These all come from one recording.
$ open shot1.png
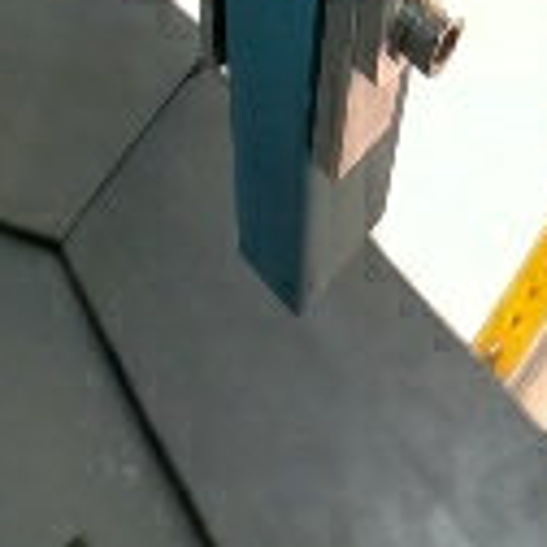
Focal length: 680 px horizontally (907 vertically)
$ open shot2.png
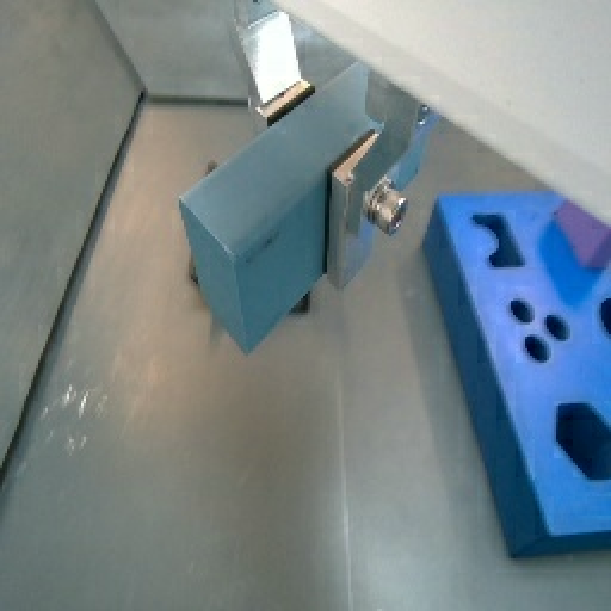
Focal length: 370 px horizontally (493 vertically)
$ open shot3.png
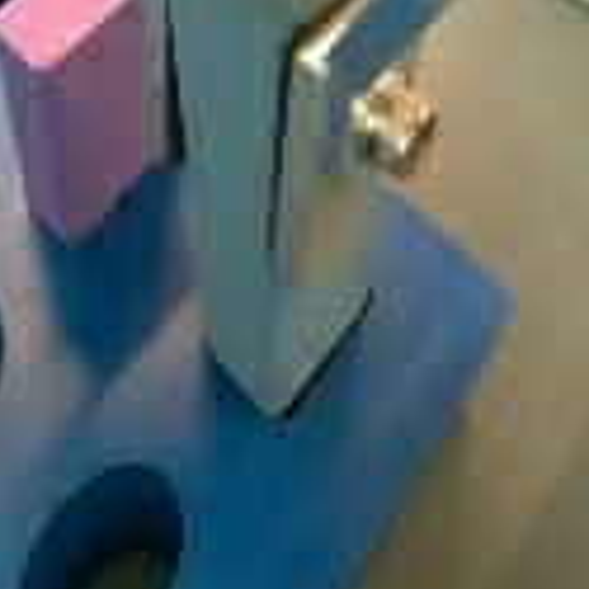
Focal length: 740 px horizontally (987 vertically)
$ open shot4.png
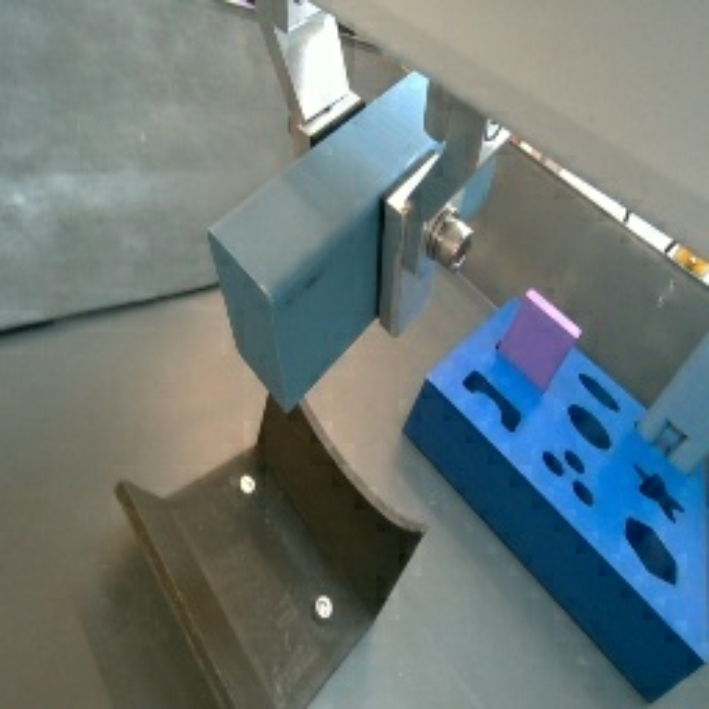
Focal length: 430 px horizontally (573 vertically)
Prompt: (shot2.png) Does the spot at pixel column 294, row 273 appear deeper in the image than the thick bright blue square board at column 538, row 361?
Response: nope

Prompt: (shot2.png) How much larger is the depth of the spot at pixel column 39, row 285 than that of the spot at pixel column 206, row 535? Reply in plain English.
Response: Close to 6.7 cm.

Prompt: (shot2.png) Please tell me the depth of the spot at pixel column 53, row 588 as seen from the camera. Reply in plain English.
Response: Roughly 23.8 cm from the viewpoint.

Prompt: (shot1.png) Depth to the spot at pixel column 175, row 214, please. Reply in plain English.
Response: Roughly 53.6 cm from the viewpoint.

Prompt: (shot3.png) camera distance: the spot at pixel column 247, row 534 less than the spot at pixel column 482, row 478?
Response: yep

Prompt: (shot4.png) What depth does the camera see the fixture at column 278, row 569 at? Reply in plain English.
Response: Estimated at 25.7 cm.

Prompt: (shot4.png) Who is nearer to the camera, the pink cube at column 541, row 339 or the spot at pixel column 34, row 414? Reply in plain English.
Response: Closer: the spot at pixel column 34, row 414

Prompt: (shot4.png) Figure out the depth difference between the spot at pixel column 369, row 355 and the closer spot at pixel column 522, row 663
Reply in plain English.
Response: Estimated 14.8 cm.

